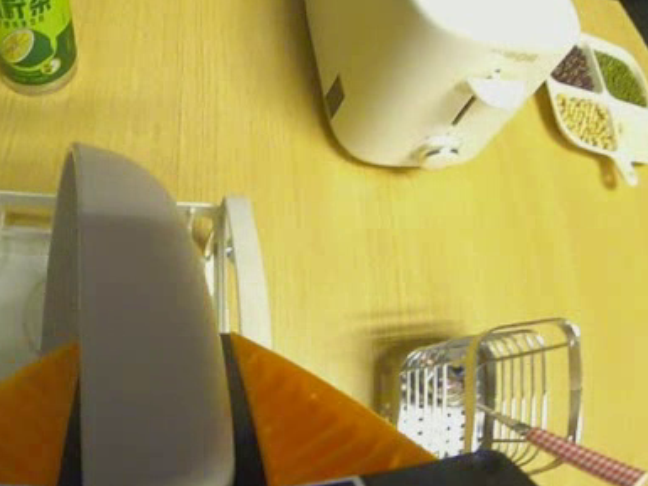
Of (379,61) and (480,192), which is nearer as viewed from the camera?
(379,61)

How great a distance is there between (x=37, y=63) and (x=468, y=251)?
33.7 centimetres

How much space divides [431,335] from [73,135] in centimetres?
28.9

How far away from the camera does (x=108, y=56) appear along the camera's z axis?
36.7 cm

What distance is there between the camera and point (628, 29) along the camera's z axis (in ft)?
1.91

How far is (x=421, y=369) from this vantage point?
0.32 m

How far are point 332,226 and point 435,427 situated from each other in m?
0.17

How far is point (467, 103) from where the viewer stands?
0.32 m

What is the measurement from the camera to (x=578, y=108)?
0.48m

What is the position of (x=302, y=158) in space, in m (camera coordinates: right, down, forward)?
(-0.015, -0.068, 0.386)

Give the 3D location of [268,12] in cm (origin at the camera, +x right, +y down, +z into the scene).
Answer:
(-4.0, -22.3, 43.0)

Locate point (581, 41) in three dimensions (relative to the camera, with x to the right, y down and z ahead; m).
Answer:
(0.295, -0.222, 0.517)

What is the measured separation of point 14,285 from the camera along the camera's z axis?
0.28m

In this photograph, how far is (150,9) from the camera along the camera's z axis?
39.4 cm

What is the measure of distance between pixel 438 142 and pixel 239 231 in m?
0.18

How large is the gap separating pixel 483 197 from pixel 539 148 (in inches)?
3.63

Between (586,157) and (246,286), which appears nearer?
(246,286)

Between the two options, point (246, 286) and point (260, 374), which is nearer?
point (260, 374)

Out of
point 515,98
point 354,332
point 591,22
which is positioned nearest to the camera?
point 515,98

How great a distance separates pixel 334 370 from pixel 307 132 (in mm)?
193

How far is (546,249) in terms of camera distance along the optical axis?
0.42 meters

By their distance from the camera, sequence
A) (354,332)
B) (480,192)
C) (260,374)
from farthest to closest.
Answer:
(480,192) > (354,332) > (260,374)

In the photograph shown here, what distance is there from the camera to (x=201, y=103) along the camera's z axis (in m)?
0.38
